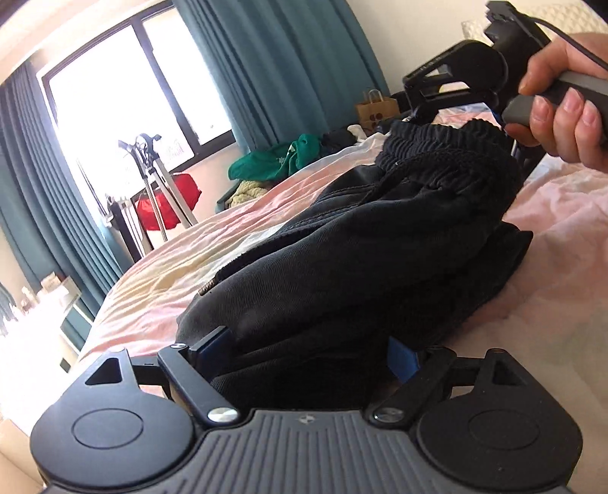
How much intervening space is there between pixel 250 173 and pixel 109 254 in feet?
3.60

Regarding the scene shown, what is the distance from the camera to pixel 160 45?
1.43m

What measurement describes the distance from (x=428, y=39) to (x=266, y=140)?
4.402 feet

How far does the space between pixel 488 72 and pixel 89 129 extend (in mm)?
2395

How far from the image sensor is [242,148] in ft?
5.76

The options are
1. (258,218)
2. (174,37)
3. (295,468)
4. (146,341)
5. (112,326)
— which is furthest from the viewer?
(174,37)

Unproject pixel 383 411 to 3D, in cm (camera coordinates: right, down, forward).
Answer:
(1.9, 3.7, 6.3)

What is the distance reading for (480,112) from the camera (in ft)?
2.50

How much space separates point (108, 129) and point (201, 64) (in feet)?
2.77

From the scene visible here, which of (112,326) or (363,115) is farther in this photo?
(363,115)

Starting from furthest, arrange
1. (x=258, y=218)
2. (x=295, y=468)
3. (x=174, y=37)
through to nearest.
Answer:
(x=174, y=37)
(x=258, y=218)
(x=295, y=468)

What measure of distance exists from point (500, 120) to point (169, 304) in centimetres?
51.0

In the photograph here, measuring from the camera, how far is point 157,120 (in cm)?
166.3

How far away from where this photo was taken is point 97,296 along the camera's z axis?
157.1cm

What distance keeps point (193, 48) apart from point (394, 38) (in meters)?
1.48

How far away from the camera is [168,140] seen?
1740 mm

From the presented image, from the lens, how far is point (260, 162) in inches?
64.86

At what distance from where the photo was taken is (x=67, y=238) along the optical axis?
4.654 ft

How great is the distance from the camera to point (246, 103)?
1.64 meters

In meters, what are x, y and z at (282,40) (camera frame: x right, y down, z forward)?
(-0.184, -1.582, 1.547)

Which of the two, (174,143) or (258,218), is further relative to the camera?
(174,143)

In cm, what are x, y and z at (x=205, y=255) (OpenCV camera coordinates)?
(-21.8, -1.7, 56.9)

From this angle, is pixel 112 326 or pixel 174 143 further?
pixel 174 143
